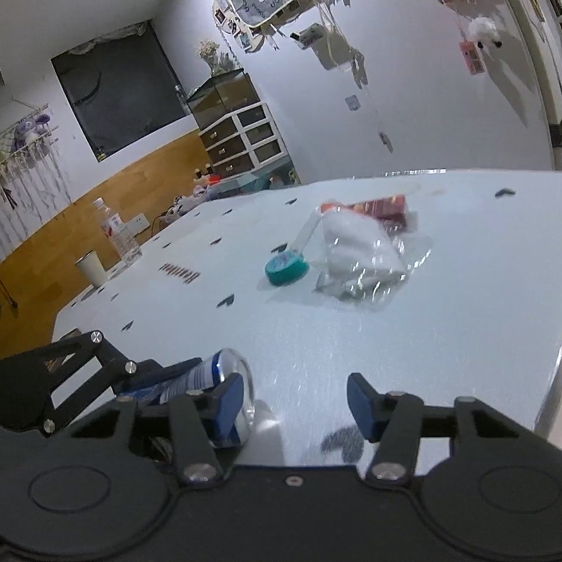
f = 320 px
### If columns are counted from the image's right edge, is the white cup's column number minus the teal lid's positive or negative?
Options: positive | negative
positive

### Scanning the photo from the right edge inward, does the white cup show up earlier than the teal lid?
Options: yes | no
no

